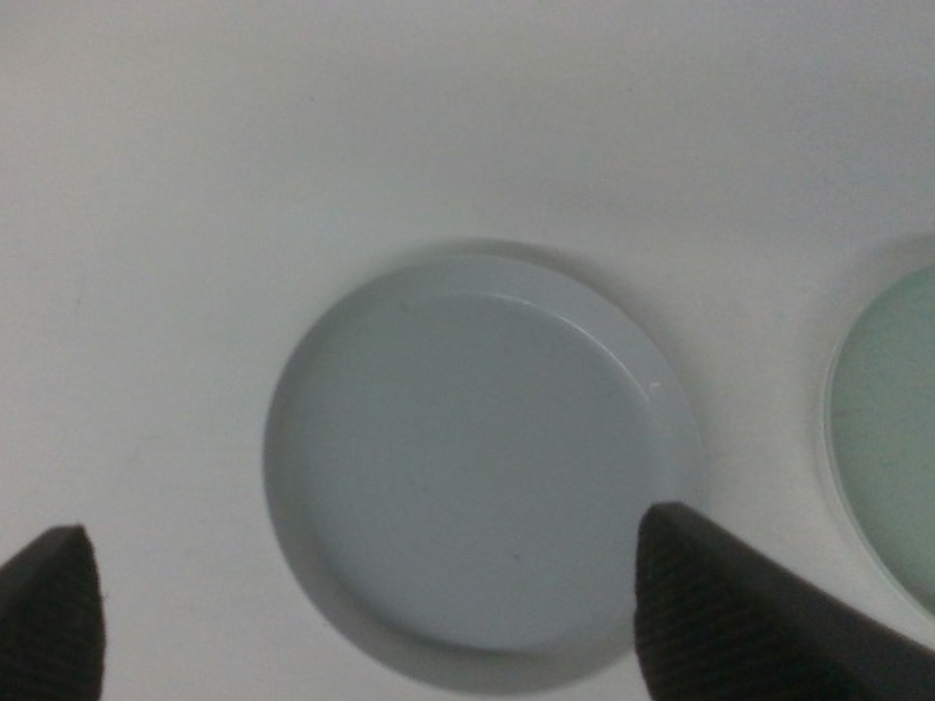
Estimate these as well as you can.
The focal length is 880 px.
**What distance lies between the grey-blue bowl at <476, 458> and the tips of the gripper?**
26.0 cm.

